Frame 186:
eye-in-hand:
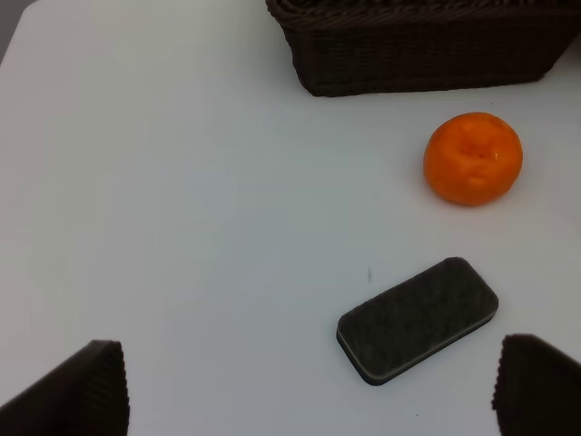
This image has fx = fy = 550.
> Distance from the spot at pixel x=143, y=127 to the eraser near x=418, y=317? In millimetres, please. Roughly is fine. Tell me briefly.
Roughly 294 mm.
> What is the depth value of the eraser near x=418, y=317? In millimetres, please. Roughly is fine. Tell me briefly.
379 mm from the camera.
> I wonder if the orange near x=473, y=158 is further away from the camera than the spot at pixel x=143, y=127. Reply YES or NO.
NO
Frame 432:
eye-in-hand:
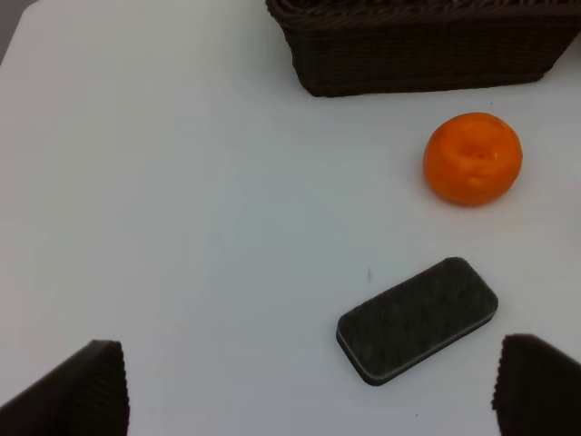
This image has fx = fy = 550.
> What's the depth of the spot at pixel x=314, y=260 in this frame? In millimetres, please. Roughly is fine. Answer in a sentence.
It's roughly 423 mm from the lens.
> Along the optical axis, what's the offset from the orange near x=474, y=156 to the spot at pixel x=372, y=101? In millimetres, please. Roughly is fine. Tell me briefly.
100 mm behind.
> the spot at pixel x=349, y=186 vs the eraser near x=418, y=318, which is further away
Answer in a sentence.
It would be the spot at pixel x=349, y=186.
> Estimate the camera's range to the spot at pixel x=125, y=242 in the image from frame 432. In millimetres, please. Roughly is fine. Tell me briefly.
Around 432 mm.
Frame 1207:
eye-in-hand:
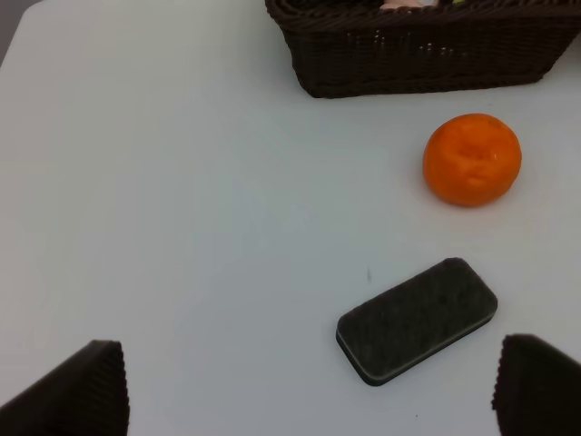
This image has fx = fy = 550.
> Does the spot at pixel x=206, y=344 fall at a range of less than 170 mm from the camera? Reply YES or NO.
NO
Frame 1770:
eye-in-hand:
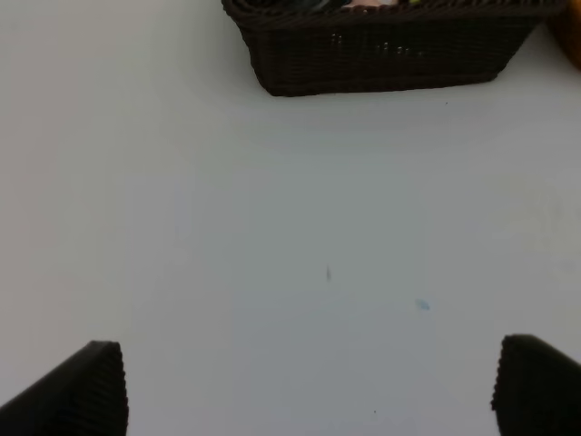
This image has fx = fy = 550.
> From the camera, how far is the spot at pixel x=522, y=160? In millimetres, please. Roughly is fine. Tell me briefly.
491 mm.
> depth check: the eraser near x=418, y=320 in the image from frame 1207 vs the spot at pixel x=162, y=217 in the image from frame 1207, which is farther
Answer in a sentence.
The spot at pixel x=162, y=217 in the image from frame 1207 lies farther out.
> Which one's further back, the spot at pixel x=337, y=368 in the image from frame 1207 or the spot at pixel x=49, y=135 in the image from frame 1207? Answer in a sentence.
The spot at pixel x=49, y=135 in the image from frame 1207 is further away.
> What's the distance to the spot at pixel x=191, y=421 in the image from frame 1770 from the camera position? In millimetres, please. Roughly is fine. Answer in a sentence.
The camera is 353 mm from the spot at pixel x=191, y=421 in the image from frame 1770.
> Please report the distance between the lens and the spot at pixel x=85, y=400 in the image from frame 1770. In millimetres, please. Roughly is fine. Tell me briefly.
Maybe 96 mm.
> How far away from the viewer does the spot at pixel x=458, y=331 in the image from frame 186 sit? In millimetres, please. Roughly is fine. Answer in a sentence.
Its depth is about 374 mm.
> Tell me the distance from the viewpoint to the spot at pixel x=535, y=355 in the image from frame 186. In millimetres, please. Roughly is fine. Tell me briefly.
106 mm or so.
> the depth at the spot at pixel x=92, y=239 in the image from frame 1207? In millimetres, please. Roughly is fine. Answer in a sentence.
Its depth is about 434 mm.
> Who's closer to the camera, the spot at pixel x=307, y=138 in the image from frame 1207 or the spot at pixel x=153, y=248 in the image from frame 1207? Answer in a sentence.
That's the spot at pixel x=153, y=248 in the image from frame 1207.
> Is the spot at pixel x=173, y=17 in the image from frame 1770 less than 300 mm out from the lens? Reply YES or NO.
NO
